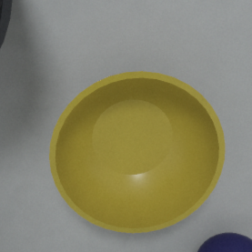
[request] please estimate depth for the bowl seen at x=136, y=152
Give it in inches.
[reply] 9.4 inches from the camera.
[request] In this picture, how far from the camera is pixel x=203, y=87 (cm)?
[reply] Its depth is about 23.4 centimetres.
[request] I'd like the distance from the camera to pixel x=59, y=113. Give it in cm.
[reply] Somewhere near 23.3 centimetres.
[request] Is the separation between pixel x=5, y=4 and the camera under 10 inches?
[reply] Yes.
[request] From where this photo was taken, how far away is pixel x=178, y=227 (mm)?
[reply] I'd estimate 262 millimetres.
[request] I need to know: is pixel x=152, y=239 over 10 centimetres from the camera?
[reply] Yes.
